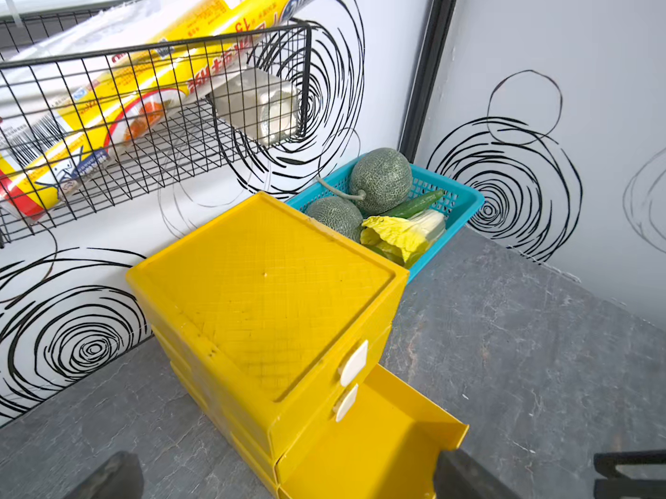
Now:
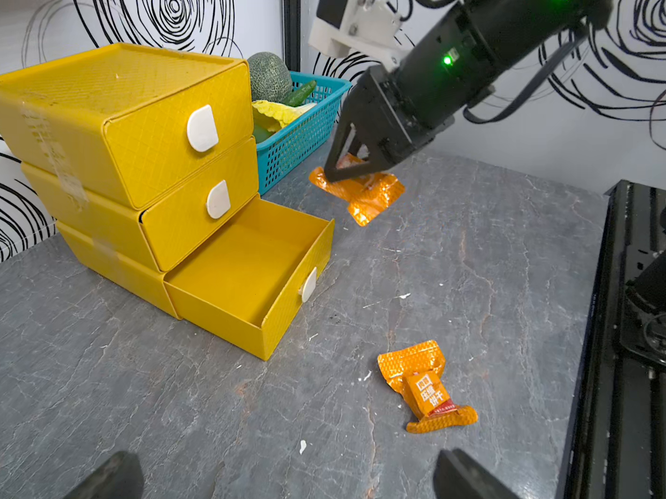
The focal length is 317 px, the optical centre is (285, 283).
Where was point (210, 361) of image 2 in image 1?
out of view
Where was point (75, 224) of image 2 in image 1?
[193, 386]
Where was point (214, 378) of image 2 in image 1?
out of view
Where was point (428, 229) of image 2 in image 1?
[571, 423]
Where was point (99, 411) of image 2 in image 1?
out of view
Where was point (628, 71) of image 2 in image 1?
out of view
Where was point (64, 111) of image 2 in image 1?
[224, 372]
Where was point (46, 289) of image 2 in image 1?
[149, 412]
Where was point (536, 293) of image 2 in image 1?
out of view
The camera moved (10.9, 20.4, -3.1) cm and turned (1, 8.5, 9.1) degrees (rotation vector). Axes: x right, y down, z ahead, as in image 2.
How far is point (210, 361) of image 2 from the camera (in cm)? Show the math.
Match in image 1: out of view, so can't triangulate
Depth by eye ~ 35.9 cm
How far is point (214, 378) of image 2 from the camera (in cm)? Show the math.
Match in image 1: out of view, so can't triangulate
Depth by eye ~ 34.5 cm
